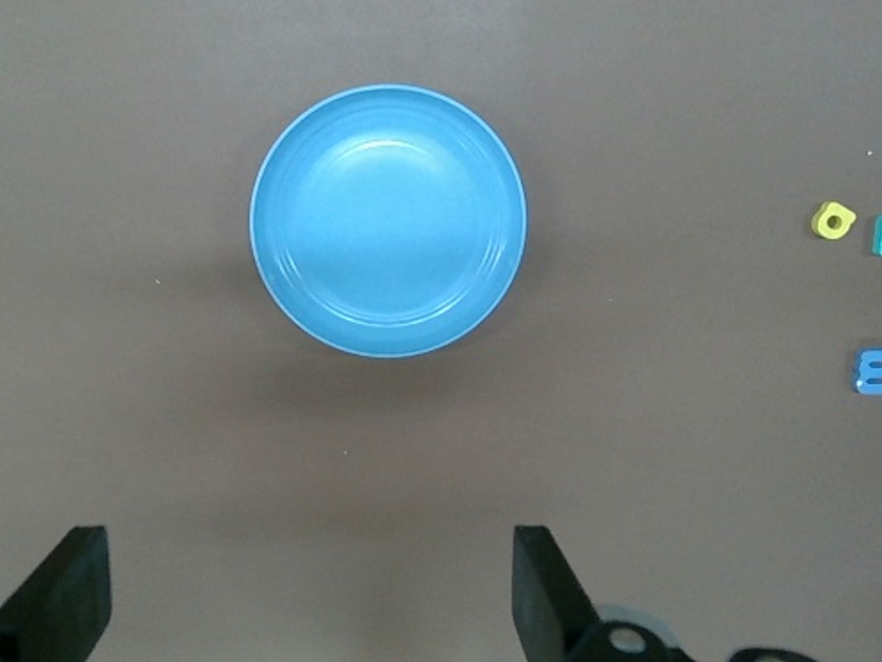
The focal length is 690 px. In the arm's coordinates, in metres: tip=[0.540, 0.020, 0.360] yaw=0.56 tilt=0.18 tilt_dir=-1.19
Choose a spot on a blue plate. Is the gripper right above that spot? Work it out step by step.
Blue plate: pixel (388, 222)
Going straight down, the gripper lands at: (356, 240)
Error right in the picture ≈ 0.025 m
Error up in the picture ≈ 0.013 m
Picture right, in the arm's axes = (cos(yaw), sin(yaw)) = (cos(0.56), sin(0.56)) = (0.847, 0.531)
Picture up, in the arm's axes = (-sin(yaw), cos(yaw)) = (-0.531, 0.847)
Move = error right * picture right + error up * picture up = 0.025 * (0.847, 0.531) + 0.013 * (-0.531, 0.847) = (0.014, 0.024) m
Goal = tip + move = (0.540, 0.020) + (0.014, 0.024) = (0.554, 0.044) m
Length of the move = sqrt(0.014^2 + 0.024^2) = 0.028 m
Lined up (within 0.02 m)? 0.028 >= 0.02, so no
